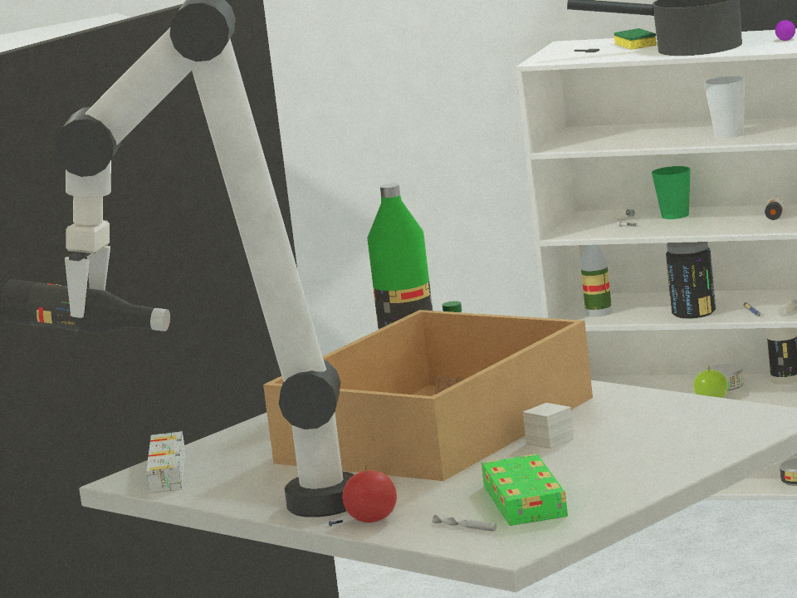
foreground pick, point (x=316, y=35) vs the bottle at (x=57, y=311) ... the bottle at (x=57, y=311)
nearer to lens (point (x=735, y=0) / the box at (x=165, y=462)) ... the box at (x=165, y=462)
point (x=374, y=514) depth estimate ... 4.24 m
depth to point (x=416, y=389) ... 4.85 m
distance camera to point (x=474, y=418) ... 4.46 m
